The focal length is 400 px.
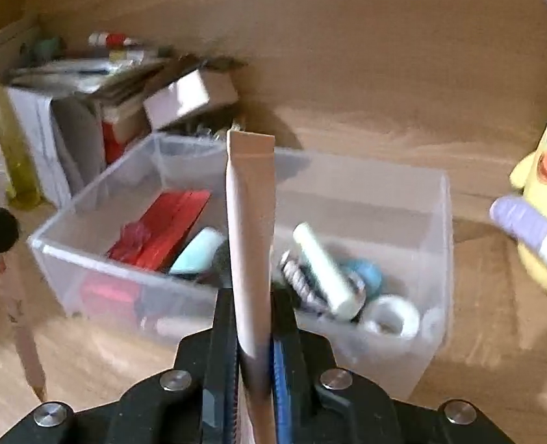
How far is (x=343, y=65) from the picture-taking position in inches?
14.24

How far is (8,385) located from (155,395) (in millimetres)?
239

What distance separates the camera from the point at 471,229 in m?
0.342

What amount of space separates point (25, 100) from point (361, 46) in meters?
0.328

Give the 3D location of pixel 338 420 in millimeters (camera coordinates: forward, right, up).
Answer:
(71, 13, -39)

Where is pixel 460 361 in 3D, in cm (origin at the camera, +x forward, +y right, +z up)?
(23.6, 12.6, -9.4)

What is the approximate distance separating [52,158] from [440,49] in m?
0.378

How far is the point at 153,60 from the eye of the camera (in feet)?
1.220

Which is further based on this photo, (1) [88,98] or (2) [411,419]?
(1) [88,98]

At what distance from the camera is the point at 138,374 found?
0.790 feet

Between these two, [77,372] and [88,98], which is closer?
[77,372]

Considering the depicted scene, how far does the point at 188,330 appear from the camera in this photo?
0.230 meters

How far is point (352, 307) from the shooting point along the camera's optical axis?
0.234m

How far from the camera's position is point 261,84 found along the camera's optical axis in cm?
40.4

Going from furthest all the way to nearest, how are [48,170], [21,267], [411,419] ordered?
[48,170] > [21,267] > [411,419]

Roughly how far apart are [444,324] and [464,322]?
108 mm

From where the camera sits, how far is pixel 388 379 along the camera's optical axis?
0.640ft

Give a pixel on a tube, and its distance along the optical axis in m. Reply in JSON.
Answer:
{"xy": [252, 292], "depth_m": 0.093}

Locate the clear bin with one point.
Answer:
(440, 227)
